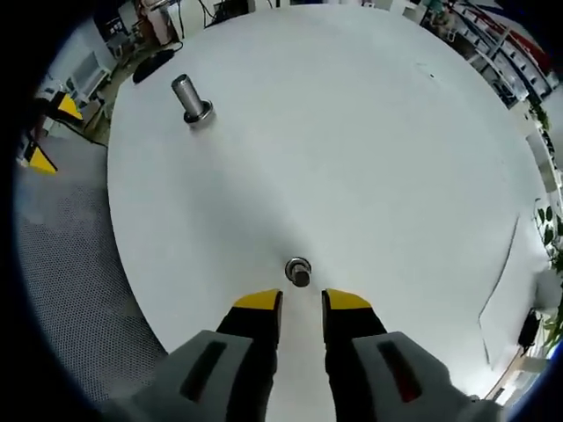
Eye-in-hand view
1. Checking: how far is the point at 308,142 from my camera right now? Write numbers in words.
one hundred seventy-three millimetres
2. Checking: how far is the point at 221,154 from my camera right now? Write numbers in words.
one hundred seventy millimetres
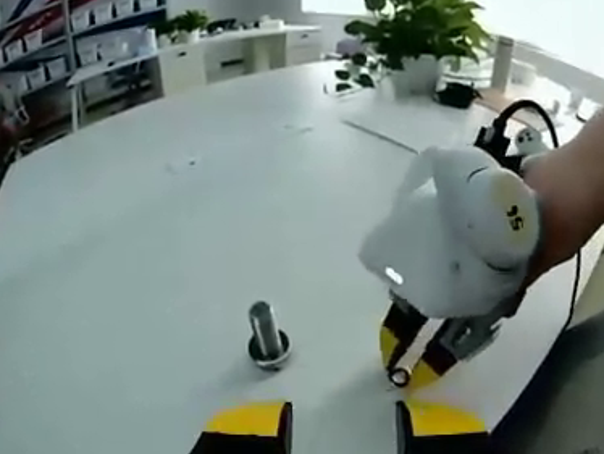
3. Checking: how far is the point at 493,21 from my camera right now? Write numbers in words.
two thousand sixty-three millimetres
4. Checking: how far is the threaded stud near 267,335 from my camera right now? Write numbers in words.
two hundred fifty-four millimetres
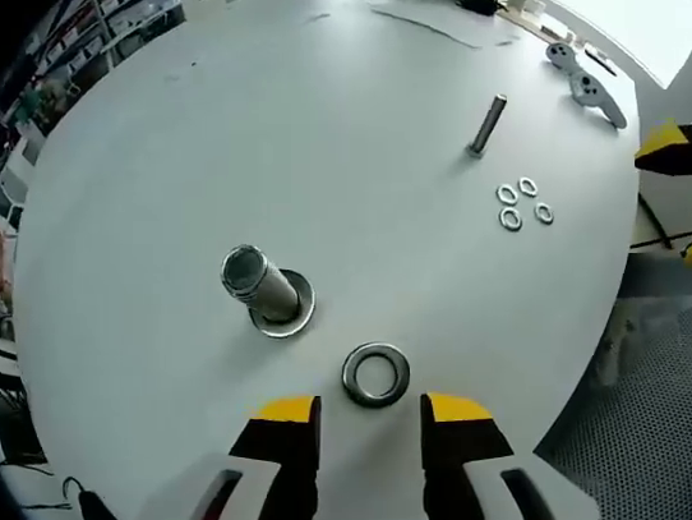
5. Checking: how far is the threaded stud near 257,282 from my camera right now? Write numbers in words.
eighty-nine millimetres
6. Checking: how far is the thick steel washer near 376,374 from my camera right now? Write numbers in words.
one hundred thirty-six millimetres
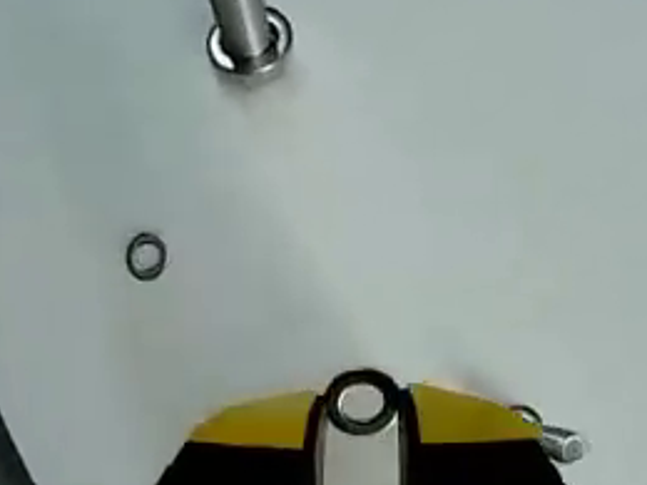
7. Checking: how far is the white worktop near 628,65 from my camera right now? Write numbers in words.
two hundred sixteen millimetres
8. Checking: how far is the threaded stud near 235,6 from my camera right now? Write numbers in words.
one hundred seventy-four millimetres
